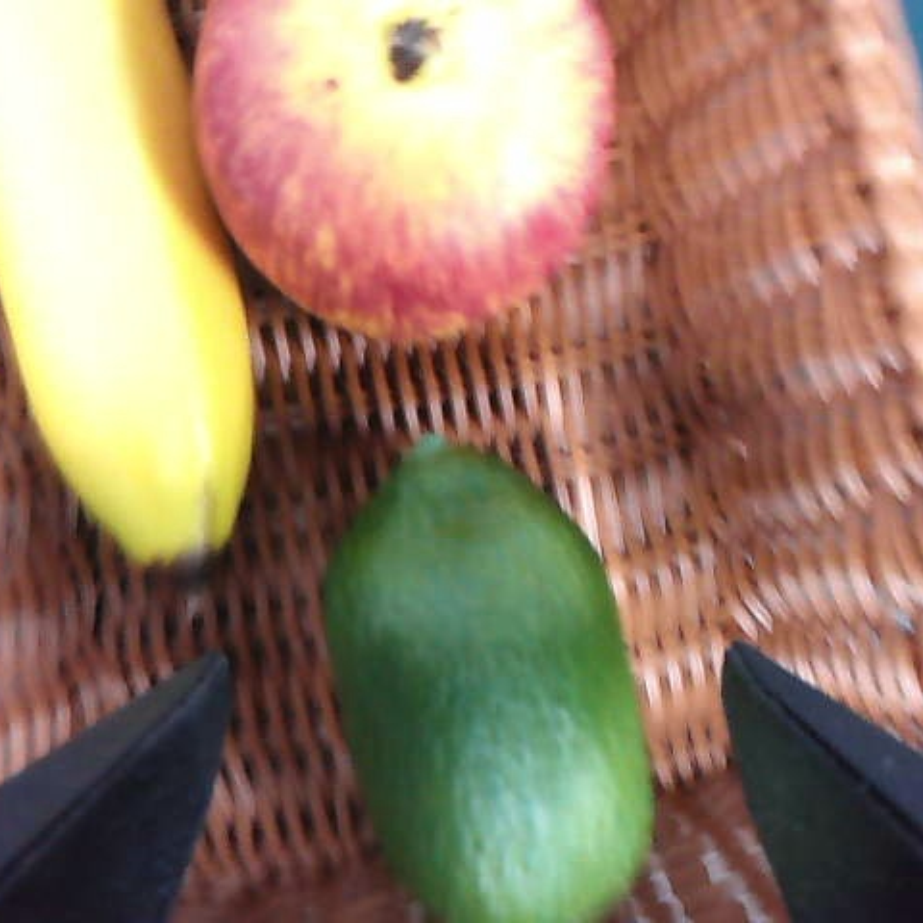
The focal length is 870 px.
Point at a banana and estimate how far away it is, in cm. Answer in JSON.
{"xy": [102, 270], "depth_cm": 14.6}
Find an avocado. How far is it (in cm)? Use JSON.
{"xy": [489, 695], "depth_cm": 13.3}
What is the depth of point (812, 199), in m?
0.157
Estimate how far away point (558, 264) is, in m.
0.150
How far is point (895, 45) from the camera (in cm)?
14.9
